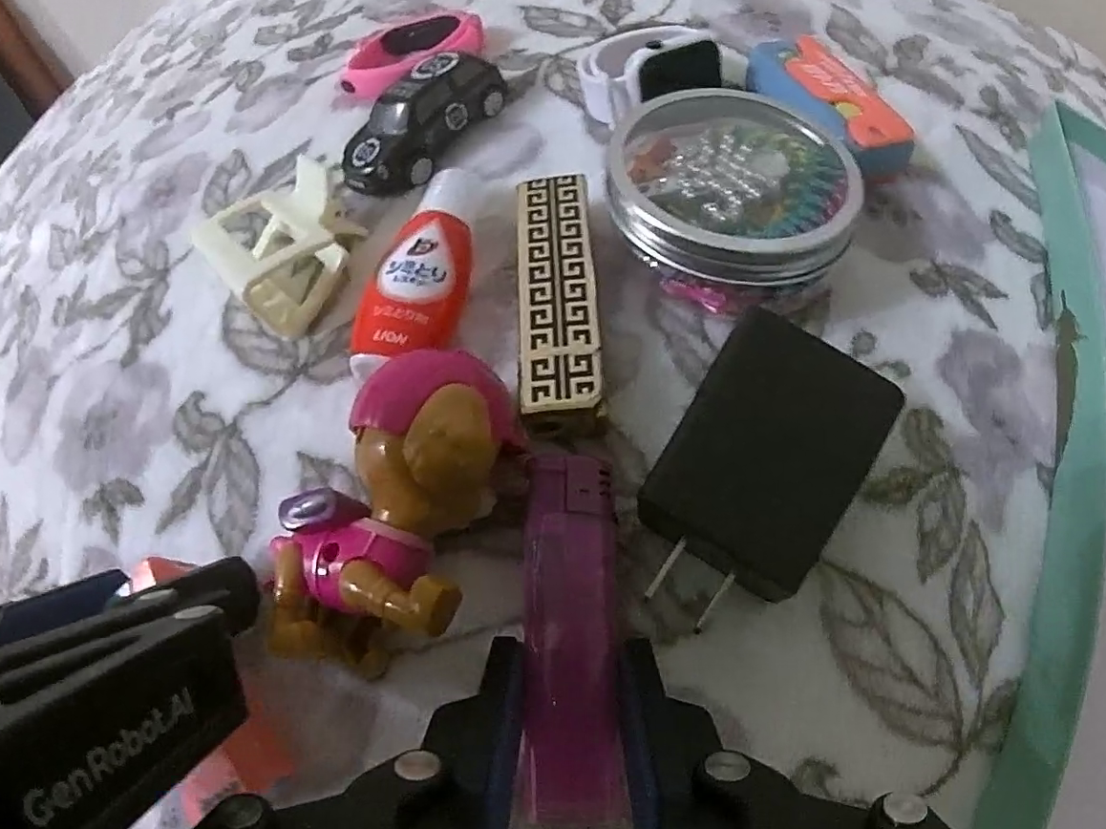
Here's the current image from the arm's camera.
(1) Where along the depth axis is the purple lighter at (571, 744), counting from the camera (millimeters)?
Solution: 114 millimeters
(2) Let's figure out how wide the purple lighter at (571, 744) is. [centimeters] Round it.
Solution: 2 centimeters
